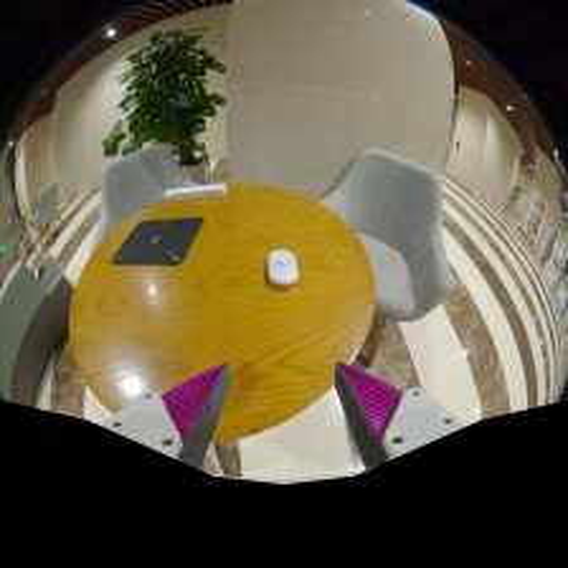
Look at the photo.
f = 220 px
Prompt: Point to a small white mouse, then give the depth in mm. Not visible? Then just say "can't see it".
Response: <282, 267>, 450 mm

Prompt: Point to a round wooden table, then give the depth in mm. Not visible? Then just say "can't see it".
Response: <191, 318>, 392 mm

